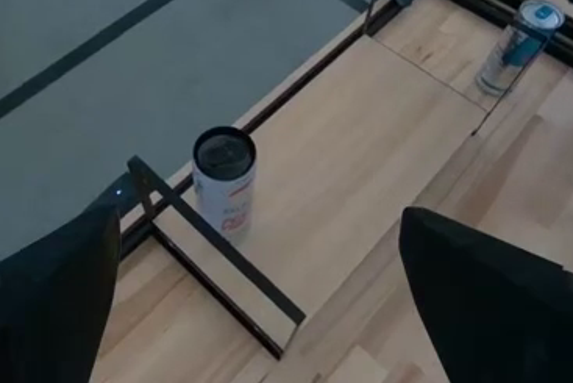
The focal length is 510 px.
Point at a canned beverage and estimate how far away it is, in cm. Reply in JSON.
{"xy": [517, 47], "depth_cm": 64.6}
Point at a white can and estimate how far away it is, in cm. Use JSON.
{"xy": [222, 147], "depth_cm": 43.7}
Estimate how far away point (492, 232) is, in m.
0.611
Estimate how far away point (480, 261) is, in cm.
8.1
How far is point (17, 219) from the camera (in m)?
1.516
